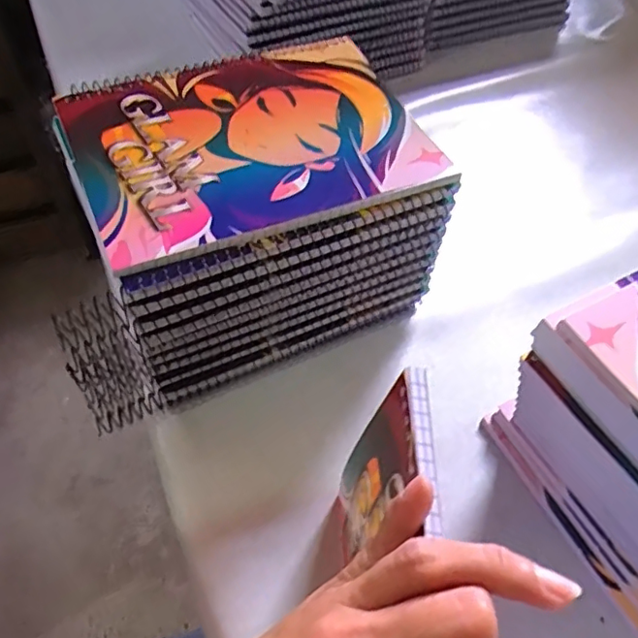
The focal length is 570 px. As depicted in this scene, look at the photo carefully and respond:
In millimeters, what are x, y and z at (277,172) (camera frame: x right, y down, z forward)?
(-23, -80, 313)

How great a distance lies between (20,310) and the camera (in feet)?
4.508

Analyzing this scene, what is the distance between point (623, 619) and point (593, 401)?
0.124 meters

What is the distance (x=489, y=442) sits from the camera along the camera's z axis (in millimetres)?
368

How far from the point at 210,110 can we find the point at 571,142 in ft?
1.272

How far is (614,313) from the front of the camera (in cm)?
29.6

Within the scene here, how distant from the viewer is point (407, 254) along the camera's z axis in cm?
36.0

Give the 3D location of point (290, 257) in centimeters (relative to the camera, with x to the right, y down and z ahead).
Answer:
(-1.5, -3.3, 30.6)

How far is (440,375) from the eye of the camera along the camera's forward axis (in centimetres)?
39.2

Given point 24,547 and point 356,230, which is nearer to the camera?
point 356,230

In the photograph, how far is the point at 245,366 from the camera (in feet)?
1.203

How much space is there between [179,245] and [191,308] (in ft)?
0.120

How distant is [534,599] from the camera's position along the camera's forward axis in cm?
16.8

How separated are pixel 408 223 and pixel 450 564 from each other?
20.8 cm

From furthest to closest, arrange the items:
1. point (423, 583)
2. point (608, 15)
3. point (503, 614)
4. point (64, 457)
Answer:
1. point (64, 457)
2. point (608, 15)
3. point (503, 614)
4. point (423, 583)

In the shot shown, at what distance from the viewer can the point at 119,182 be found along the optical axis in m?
0.299

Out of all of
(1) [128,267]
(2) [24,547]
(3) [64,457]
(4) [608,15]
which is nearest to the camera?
(1) [128,267]

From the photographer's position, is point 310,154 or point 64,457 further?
point 64,457

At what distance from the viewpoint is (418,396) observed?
0.723ft

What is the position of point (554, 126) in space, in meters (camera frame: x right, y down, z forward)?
(0.236, -0.193, 0.573)

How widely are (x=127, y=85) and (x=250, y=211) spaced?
12.4 cm

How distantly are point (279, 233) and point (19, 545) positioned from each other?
3.337ft
